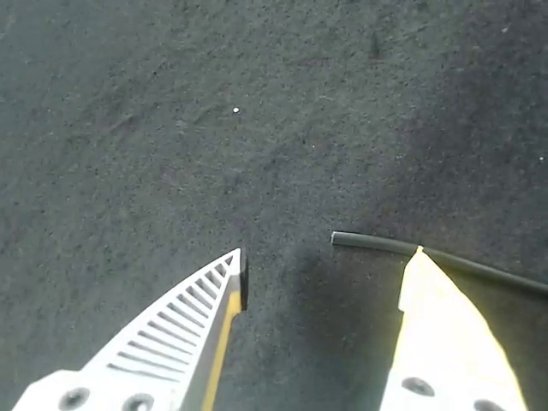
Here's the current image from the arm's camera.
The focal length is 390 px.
What's the camera's distance to the surface at (487, 96) in mm? A rough figure will do. Number only. Answer: 170
I need to know: is the surface at (368, 366) over 90 mm from the camera? Answer yes or no. Answer: yes
What's the front-to-back distance from the surface at (214, 229) to the surface at (126, 121), relative to the camera in mm? A rough figure will do. Number only. Answer: 34
What's the depth of the surface at (214, 215) in this frame in mm? A rough figure will do. Number only. Answer: 196
How far away from the viewer does the surface at (106, 338) sit in mm? A rough figure will do. Number only. Answer: 197
